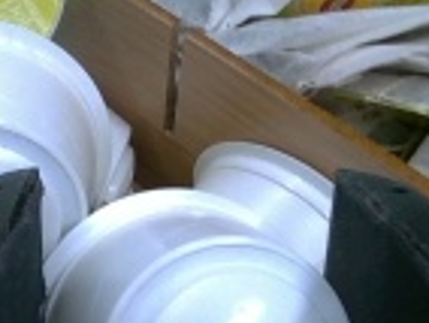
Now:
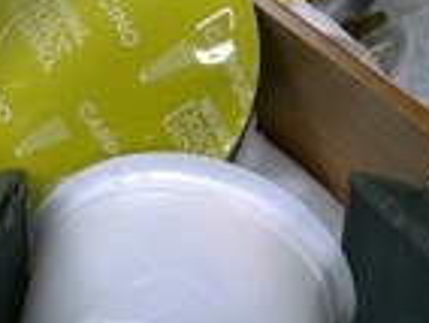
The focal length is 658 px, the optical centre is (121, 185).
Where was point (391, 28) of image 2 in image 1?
out of view
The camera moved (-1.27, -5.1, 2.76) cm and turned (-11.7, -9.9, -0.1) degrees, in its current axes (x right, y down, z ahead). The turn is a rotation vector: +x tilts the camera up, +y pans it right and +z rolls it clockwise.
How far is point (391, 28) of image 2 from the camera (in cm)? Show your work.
In image 1: out of view, so can't triangulate
Depth ≈ 11.2 cm
